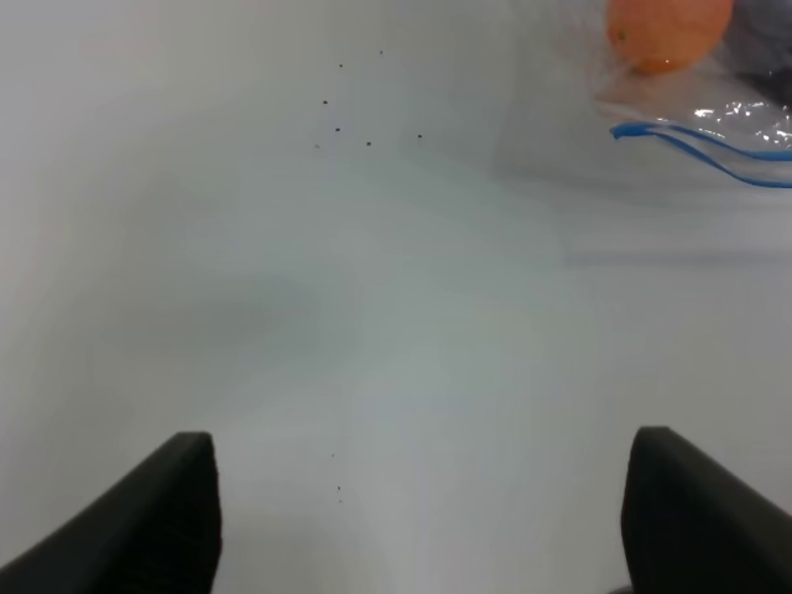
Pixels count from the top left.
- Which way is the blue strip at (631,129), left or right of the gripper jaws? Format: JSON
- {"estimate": "right"}
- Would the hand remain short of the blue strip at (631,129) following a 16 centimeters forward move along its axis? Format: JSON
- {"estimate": true}
